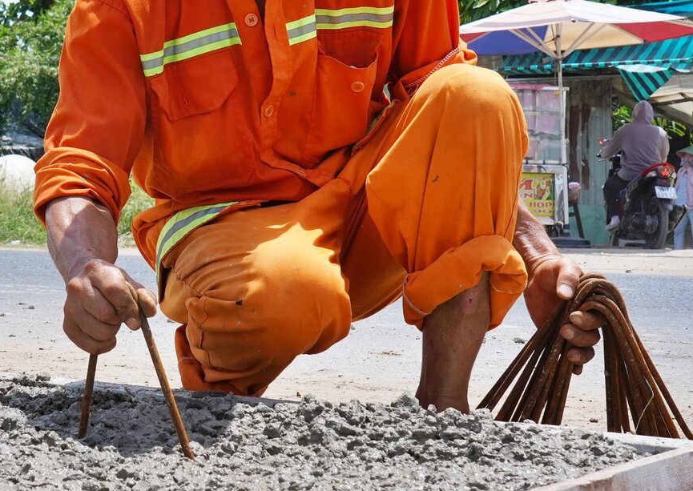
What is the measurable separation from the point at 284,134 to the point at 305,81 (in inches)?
5.6

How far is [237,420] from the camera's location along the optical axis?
2.61 metres

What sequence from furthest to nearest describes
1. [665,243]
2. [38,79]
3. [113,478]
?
[38,79] > [665,243] > [113,478]

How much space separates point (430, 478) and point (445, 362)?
669 mm

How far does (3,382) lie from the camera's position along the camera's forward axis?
126 inches

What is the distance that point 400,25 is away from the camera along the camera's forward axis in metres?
3.23

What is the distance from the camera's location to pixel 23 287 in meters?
9.28

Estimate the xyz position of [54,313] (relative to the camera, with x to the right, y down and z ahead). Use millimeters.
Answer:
(-1636, 387, 7454)

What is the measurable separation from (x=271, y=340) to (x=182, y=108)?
0.58 m

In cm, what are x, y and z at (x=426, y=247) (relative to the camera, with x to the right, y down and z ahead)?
(17, 0, 288)

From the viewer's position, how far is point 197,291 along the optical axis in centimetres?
296

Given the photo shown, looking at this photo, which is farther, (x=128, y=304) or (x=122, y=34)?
(x=122, y=34)

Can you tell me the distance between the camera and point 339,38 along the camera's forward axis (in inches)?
122

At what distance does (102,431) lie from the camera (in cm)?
257

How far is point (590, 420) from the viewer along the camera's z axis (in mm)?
4192

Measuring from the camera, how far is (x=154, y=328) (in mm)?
6950

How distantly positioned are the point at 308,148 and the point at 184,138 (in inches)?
11.6

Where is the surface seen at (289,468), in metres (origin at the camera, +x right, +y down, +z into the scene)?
(-0.10, 0.37, 2.28)

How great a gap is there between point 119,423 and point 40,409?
0.25 m

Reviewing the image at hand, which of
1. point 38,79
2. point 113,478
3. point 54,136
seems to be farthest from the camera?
point 38,79

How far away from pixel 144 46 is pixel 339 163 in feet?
1.81

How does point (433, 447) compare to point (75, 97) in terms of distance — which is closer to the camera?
point (433, 447)

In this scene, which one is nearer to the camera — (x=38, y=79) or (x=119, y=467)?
(x=119, y=467)
